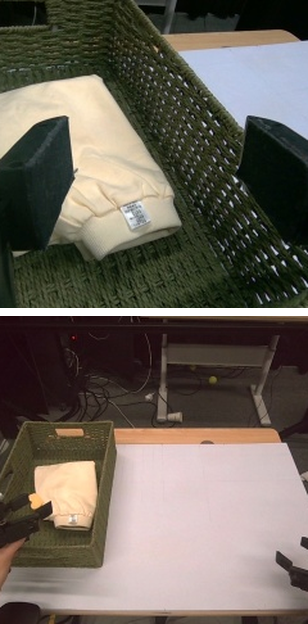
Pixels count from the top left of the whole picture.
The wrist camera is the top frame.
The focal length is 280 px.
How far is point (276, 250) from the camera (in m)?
0.197
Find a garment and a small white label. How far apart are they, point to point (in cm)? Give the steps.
Garment: at (92, 127), depth ≈ 28.7 cm
Small white label: at (136, 215), depth ≈ 22.6 cm
Difference in the image plane ≈ 8.9 cm
Depth difference = 28.7 - 22.6 = 6.1 cm
Straight-line distance = sqrt(difference in the image plane^2 + depth difference^2) = sqrt(8.9^2 + 6.1^2) = 10.8 cm
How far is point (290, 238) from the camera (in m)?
0.085
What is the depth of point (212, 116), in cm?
22.7
